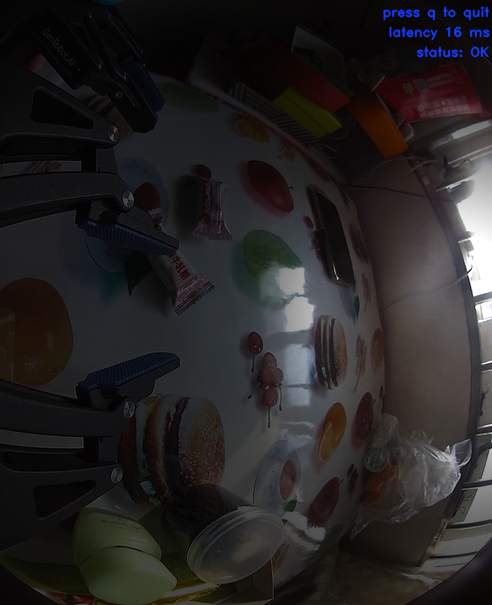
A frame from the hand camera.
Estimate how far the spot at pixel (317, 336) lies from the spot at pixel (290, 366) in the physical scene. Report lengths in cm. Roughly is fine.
distance from the spot at pixel (290, 366) to the spot at pixel (317, 336) is roughly 6 centimetres
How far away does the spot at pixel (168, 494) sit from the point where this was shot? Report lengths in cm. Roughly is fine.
The distance between the lens and the spot at pixel (168, 494) is 12 centimetres.
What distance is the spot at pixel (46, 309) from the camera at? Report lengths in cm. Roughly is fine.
As far as I can tell, the spot at pixel (46, 309) is 11 centimetres from the camera.
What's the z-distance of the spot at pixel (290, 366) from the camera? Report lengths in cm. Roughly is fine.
The spot at pixel (290, 366) has a depth from the camera of 22 centimetres.
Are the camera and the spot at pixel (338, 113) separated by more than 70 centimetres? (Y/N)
N
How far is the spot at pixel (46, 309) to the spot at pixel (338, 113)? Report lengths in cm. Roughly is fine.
Measured point to point, the spot at pixel (46, 309) and the spot at pixel (338, 113) are 57 centimetres apart.
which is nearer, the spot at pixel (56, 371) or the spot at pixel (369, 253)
Of the two, the spot at pixel (56, 371) and the spot at pixel (369, 253), the one nearest the camera is the spot at pixel (56, 371).
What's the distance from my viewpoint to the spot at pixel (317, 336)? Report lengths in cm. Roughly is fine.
The spot at pixel (317, 336) has a depth from the camera of 26 centimetres.
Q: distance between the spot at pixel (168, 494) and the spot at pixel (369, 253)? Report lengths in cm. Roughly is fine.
Measured in 3D, the distance from the spot at pixel (168, 494) to the spot at pixel (369, 253) is 54 centimetres.
